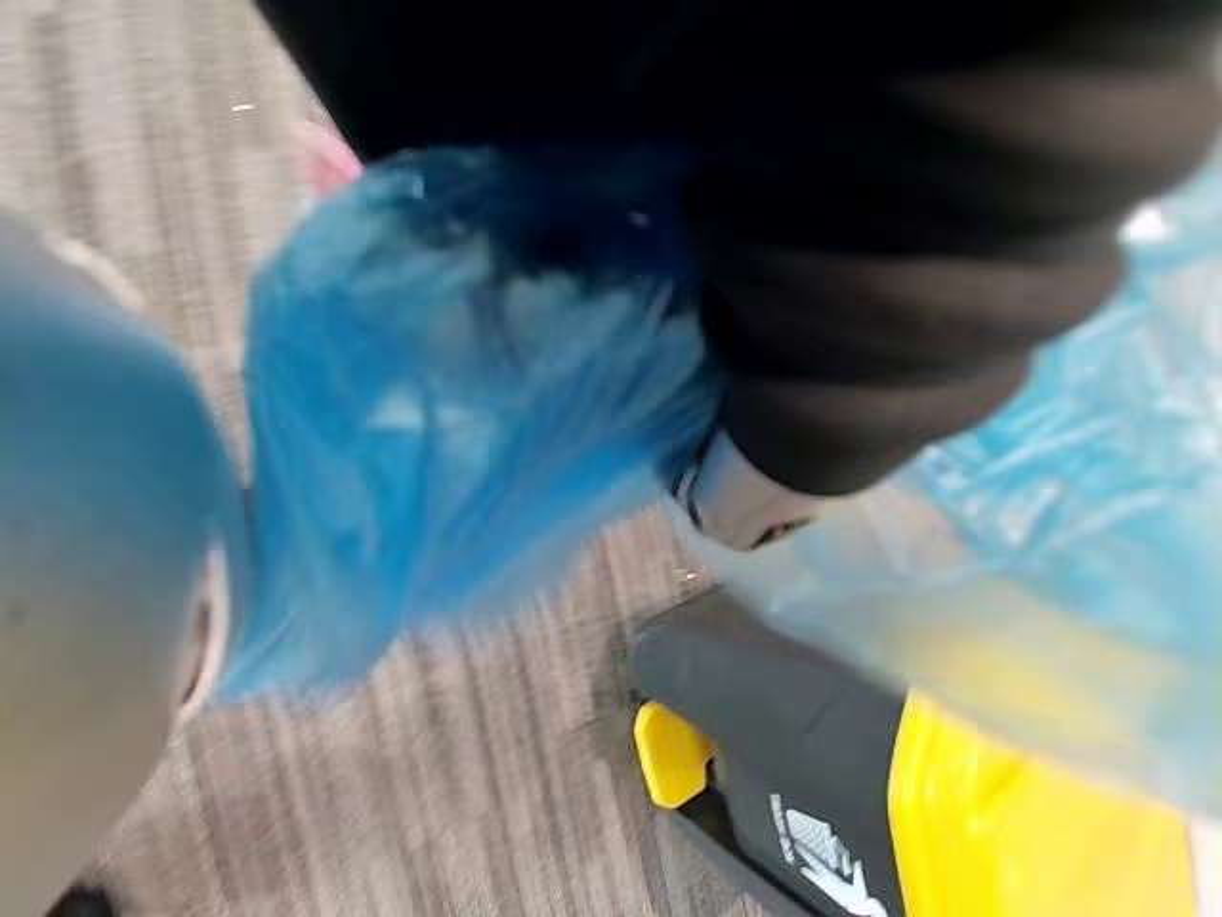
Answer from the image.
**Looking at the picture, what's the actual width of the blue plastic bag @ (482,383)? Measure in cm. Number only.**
6.6

